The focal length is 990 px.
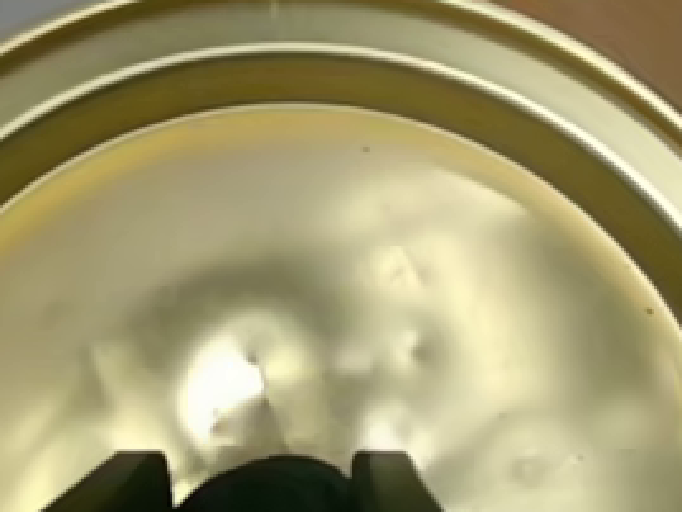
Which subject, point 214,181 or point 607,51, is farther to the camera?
point 607,51

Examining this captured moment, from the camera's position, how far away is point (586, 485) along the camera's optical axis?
0.14 m

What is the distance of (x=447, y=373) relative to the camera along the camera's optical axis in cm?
15.0

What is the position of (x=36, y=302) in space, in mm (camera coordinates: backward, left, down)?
(-153, 47, 7)

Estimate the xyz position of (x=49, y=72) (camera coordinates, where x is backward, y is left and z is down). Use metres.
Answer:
(-0.149, 0.044, -0.028)

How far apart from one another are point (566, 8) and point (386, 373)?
36.2cm

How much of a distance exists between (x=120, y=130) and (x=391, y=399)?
59 millimetres

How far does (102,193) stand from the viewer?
0.15 meters

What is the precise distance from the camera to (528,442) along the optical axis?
147 millimetres

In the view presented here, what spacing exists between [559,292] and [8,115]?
0.287 ft

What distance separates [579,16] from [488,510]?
368mm

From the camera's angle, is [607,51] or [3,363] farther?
[607,51]

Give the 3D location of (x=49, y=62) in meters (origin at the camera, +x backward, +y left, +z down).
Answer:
(-0.149, 0.044, -0.029)

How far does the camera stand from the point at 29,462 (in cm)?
14.8

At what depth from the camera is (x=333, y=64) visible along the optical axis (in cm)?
14.9

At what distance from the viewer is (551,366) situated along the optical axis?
0.15 metres

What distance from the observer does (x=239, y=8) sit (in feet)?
0.49

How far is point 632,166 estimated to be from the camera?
0.14m

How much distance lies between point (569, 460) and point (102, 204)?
81 millimetres
